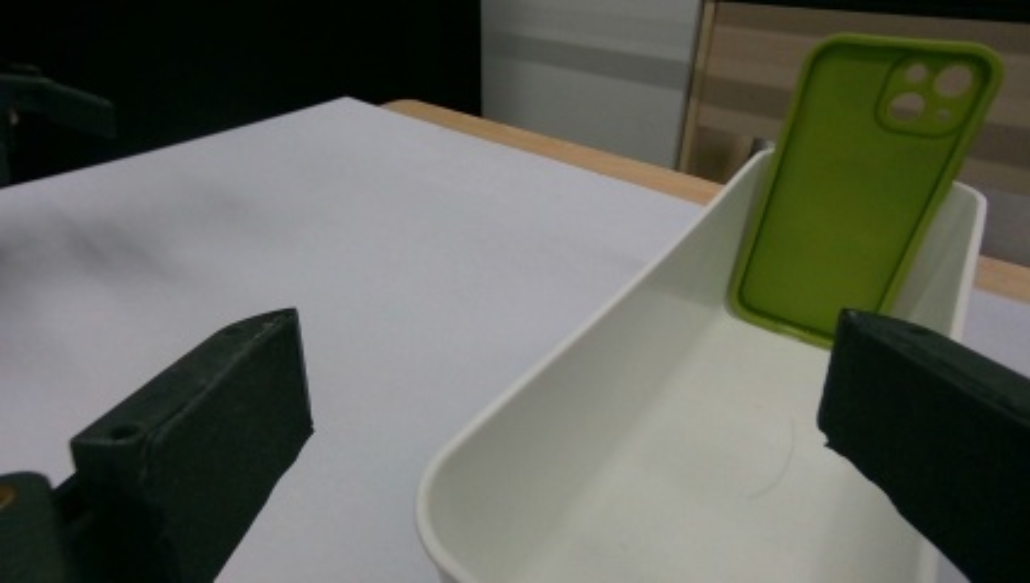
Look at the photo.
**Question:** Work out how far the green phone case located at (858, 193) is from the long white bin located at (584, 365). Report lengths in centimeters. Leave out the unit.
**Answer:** 18.9

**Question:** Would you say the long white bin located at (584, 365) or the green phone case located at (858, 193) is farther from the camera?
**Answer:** green phone case

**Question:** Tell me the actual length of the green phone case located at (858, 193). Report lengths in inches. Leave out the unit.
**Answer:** 6.0

